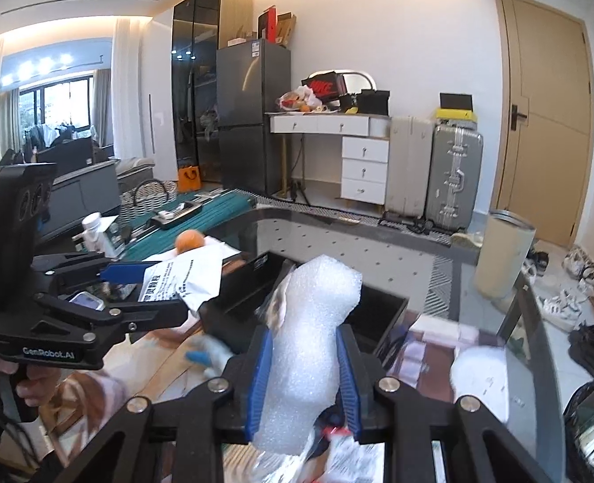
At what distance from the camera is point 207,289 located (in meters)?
0.172

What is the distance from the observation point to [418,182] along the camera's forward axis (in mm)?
1738

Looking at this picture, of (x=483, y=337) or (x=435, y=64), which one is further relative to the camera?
(x=435, y=64)

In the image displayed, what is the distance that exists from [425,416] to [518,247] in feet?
1.214

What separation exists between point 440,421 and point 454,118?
2.000 m

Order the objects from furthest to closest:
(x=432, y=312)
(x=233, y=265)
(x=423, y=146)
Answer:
(x=423, y=146), (x=233, y=265), (x=432, y=312)

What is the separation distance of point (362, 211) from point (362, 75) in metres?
1.203

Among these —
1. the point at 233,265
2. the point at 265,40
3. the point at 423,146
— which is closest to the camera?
the point at 233,265

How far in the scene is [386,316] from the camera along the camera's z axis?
0.828 ft

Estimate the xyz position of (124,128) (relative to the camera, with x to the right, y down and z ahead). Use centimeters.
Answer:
(-226.0, -153.3, 283.5)

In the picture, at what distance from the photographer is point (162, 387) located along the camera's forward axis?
22.2 cm

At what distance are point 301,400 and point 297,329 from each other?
0.031m

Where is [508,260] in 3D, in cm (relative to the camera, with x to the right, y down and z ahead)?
(30.9, 2.1, 31.0)

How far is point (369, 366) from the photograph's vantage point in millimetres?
88

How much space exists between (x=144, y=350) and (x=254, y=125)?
2.229 meters

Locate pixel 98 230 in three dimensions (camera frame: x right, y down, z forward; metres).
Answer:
(-0.279, -0.021, 0.308)

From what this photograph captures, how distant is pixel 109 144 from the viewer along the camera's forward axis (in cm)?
338.2

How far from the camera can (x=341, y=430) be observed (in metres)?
0.177

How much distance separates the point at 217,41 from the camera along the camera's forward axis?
80.88 inches

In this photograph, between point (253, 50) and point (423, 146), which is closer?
point (423, 146)

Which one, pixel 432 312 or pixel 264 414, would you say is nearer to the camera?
pixel 264 414

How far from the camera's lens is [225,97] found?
86.50 inches

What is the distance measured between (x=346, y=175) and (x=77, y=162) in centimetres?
175.5
